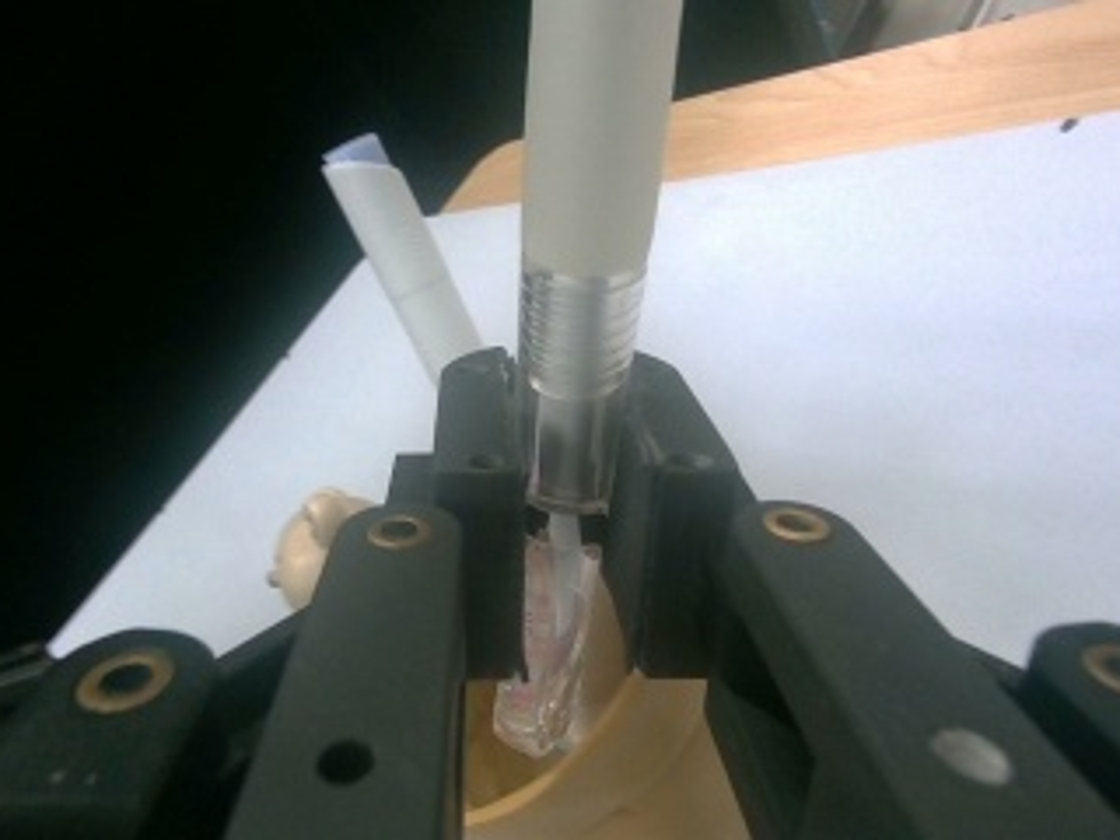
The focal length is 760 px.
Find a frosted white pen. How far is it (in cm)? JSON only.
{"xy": [600, 75], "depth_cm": 7.2}
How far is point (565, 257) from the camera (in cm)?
8.3
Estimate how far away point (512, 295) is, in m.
0.37
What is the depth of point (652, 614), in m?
0.08
